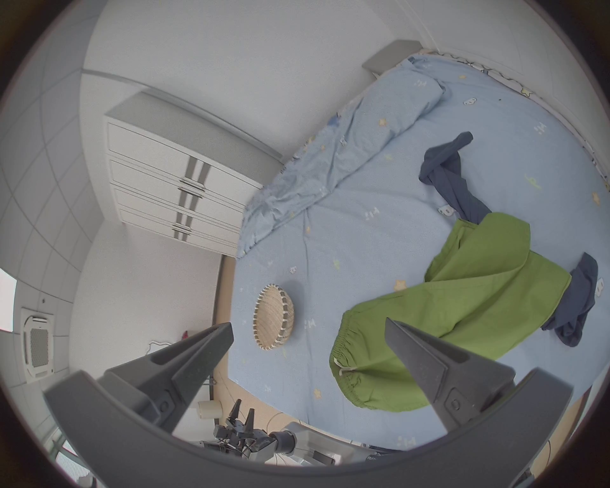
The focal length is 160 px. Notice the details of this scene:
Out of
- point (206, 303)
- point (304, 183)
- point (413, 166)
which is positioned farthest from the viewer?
point (206, 303)

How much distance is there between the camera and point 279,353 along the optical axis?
0.618 meters

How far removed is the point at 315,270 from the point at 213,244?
2009 millimetres

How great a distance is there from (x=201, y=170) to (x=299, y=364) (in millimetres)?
1450

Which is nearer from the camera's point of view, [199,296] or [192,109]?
[192,109]

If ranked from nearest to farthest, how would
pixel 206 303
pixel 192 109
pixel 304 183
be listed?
pixel 304 183
pixel 192 109
pixel 206 303

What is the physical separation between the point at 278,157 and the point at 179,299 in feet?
9.633

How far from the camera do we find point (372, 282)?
430mm

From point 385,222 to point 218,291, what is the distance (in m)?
3.709

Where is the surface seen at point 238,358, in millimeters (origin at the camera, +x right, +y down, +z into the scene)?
(-419, 721, 873)

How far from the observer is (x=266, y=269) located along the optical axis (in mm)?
912

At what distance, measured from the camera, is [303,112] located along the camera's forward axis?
1.222 m

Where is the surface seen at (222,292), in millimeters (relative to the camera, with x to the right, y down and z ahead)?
(-1719, 1009, 3187)

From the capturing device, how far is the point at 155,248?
8.013 feet

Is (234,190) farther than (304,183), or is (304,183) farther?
(234,190)

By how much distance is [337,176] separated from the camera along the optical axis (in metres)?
0.642

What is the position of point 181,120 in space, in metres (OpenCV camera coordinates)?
(-1.024, -1.030, 0.966)

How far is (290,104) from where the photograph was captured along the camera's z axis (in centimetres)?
115.6

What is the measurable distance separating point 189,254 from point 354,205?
3434 mm

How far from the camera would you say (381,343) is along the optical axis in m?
0.309

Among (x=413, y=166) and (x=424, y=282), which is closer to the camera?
(x=424, y=282)

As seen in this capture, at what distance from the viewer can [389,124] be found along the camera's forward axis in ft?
1.526

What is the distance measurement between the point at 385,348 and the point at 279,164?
5.737 ft
